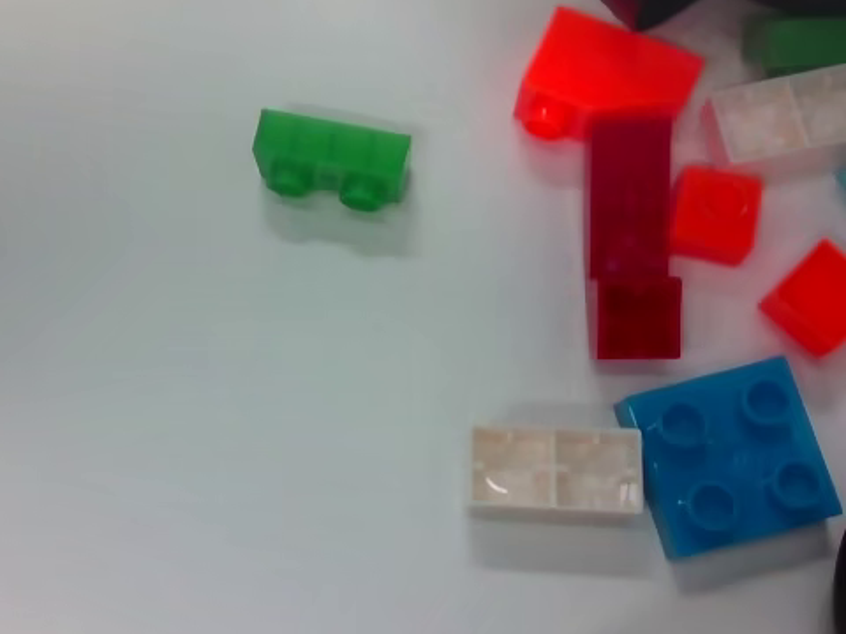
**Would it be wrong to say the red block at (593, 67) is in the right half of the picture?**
no

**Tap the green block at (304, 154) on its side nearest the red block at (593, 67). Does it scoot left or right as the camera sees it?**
left

